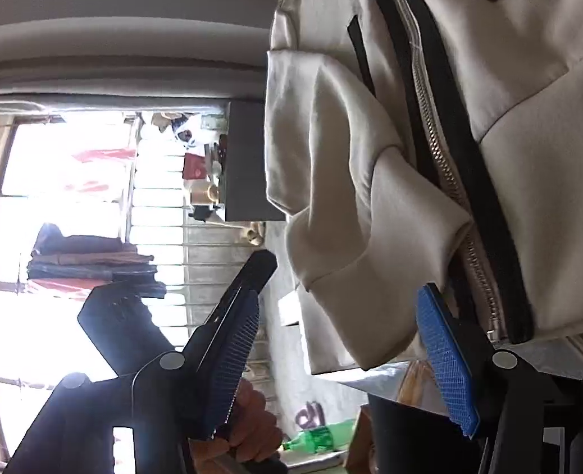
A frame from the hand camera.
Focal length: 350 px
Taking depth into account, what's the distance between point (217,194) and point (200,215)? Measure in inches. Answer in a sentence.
Point (217,194) and point (200,215) are 23.0 inches apart.
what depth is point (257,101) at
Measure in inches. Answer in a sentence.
Measured from the camera, point (257,101) is 61.8 inches away.
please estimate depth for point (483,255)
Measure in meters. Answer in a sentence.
Measured from the camera, point (483,255) is 0.126 meters away.
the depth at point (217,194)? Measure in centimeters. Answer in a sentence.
Point (217,194) sits 159.2 centimeters from the camera.
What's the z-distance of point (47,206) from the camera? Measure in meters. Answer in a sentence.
The z-distance from the camera to point (47,206) is 2.121 meters.
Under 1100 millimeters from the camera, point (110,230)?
Nope.
